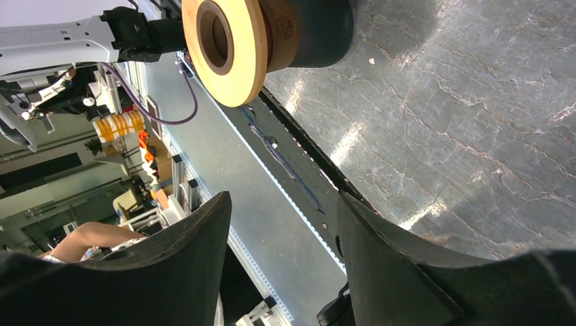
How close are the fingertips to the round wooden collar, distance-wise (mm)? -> 158mm
